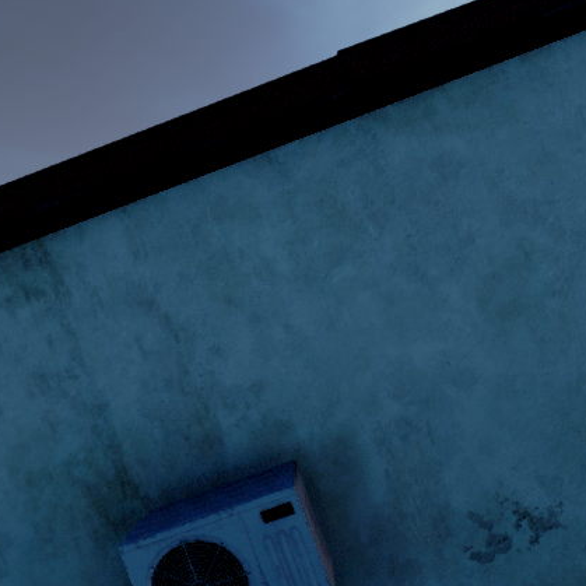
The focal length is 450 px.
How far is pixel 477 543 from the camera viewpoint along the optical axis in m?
2.08

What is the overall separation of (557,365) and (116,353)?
218cm

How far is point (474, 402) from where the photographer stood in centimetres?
215

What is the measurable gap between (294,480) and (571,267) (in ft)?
5.46

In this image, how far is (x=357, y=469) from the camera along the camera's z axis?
213cm

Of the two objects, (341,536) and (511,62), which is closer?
(341,536)

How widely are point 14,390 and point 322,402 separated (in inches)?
61.2

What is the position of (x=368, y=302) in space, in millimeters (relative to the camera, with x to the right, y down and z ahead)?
(371, 58, 2209)

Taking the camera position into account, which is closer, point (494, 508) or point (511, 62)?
point (494, 508)

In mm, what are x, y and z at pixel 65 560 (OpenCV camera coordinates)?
(-1169, 1368, 2130)

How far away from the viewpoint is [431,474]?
212 centimetres

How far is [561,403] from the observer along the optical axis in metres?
2.13

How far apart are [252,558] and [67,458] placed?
111 cm

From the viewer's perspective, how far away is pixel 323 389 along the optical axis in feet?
7.13

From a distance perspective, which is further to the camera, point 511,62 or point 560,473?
point 511,62

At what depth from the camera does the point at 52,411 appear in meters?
2.20

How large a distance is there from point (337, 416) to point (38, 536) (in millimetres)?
1651

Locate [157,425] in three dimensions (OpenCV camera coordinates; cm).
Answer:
(-68, 67, 218)

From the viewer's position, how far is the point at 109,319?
224 cm

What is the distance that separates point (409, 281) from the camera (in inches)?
87.1

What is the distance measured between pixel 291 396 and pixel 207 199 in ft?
3.46
